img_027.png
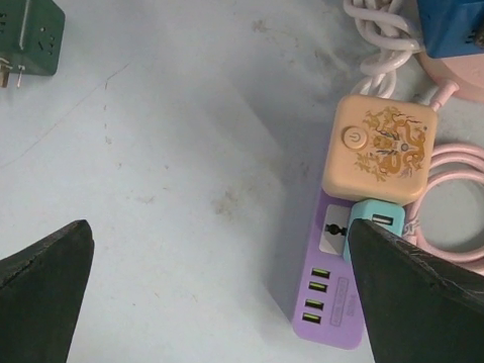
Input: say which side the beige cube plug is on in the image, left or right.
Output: Right.
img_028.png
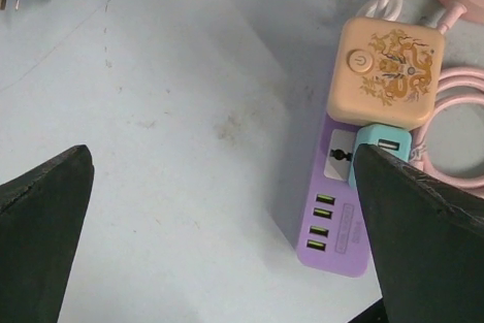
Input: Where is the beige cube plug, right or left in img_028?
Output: Right.
